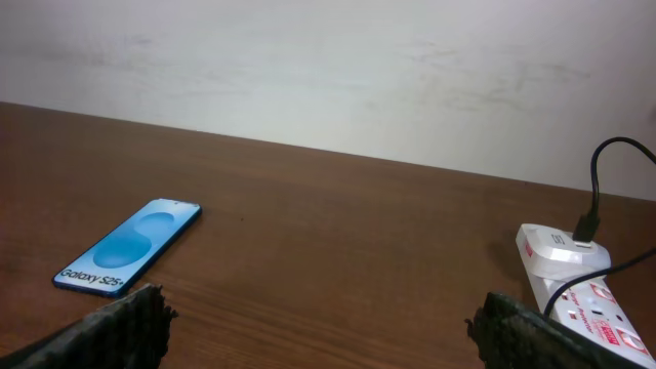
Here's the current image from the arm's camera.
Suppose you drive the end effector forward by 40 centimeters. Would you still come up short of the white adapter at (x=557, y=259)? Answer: No
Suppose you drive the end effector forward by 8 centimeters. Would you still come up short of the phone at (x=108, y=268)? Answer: Yes
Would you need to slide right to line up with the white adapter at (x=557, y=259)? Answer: Yes
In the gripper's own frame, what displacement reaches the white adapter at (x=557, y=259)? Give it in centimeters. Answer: Right: 22.0 centimeters, down: 12.6 centimeters, forward: 18.6 centimeters
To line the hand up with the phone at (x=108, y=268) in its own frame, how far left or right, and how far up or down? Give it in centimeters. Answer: Left: 21.9 centimeters, down: 14.3 centimeters
